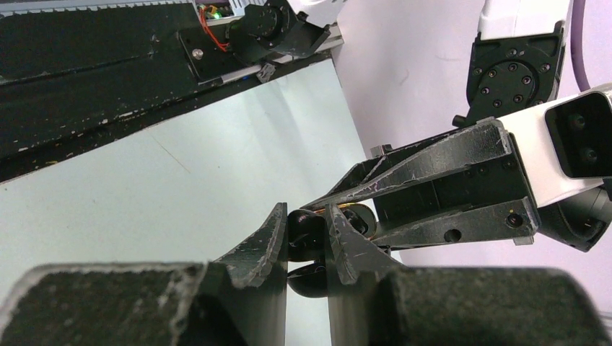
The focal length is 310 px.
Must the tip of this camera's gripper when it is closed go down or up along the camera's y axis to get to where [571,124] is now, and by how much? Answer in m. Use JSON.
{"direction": "up", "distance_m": 0.043}

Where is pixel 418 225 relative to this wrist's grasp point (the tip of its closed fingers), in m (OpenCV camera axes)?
(0.065, 0.013, 0.032)

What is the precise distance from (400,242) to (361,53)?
0.62 meters

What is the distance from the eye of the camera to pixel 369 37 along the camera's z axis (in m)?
0.69

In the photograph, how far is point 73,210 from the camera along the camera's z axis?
1.041 ft

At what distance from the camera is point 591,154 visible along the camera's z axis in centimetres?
15.5

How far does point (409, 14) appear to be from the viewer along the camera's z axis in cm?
61.7

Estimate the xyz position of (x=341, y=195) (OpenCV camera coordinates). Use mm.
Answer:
(19, 12, 180)

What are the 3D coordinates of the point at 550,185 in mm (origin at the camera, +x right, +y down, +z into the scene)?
(138, 6, 176)

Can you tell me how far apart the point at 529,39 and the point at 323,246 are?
9.60 inches

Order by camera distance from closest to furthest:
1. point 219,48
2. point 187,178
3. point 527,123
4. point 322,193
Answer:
point 527,123
point 187,178
point 219,48
point 322,193

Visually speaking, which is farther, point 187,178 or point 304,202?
point 304,202

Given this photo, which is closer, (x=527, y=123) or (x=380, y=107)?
(x=527, y=123)

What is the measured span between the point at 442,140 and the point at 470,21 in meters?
0.51

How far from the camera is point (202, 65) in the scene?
43.2 cm

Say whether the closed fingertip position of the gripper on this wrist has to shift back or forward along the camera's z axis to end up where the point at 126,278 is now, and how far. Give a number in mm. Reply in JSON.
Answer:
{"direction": "back", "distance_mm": 115}

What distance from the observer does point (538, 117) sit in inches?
7.07

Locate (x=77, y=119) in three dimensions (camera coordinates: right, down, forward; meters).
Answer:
(-0.245, -0.058, 0.325)

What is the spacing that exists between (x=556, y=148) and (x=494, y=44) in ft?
0.36

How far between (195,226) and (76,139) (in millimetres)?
168

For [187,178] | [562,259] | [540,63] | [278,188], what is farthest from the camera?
[562,259]

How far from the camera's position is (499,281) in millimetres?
34

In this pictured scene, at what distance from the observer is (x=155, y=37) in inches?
15.42

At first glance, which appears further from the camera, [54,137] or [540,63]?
[54,137]

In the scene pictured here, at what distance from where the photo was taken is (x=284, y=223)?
0.377 feet

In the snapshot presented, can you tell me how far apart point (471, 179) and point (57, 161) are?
0.38 meters

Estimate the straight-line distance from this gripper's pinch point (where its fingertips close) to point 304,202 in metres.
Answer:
0.42
